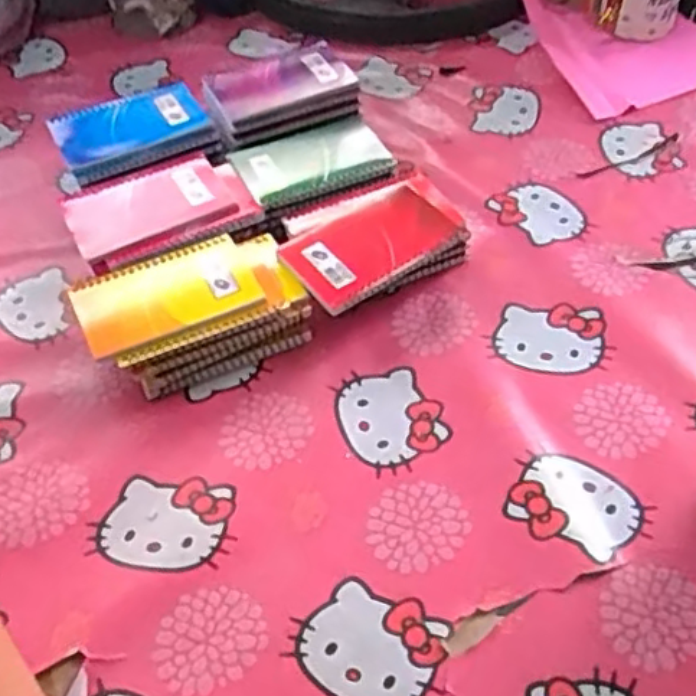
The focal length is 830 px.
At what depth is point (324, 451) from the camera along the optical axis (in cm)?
58.7

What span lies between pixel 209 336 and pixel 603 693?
35.3cm

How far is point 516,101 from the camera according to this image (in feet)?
2.775

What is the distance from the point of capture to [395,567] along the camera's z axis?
1.736 ft

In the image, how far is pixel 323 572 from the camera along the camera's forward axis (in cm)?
52.7

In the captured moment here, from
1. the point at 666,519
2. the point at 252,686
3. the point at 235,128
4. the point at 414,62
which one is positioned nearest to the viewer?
the point at 252,686

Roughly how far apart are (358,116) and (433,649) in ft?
1.660

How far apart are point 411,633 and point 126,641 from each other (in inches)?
6.77

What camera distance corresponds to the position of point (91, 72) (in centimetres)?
91.7

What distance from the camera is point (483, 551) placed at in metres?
0.533

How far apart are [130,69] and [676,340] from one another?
63.6 centimetres

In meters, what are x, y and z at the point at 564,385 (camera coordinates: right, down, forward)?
(0.161, 0.028, 0.617)

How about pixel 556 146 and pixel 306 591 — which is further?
pixel 556 146

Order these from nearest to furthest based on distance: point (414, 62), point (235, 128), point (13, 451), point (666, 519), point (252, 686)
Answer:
1. point (252, 686)
2. point (666, 519)
3. point (13, 451)
4. point (235, 128)
5. point (414, 62)

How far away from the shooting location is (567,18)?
3.076ft

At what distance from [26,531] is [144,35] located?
2.025ft

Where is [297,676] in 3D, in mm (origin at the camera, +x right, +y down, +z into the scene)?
(-29, 192, 486)

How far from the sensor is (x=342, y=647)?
496 mm

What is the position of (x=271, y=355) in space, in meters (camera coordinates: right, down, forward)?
(-0.059, 0.006, 0.644)

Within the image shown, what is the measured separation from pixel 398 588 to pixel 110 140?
49.1 cm

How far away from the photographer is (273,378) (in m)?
0.631

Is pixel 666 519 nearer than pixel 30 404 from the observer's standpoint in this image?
Yes

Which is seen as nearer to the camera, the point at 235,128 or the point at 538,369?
the point at 538,369
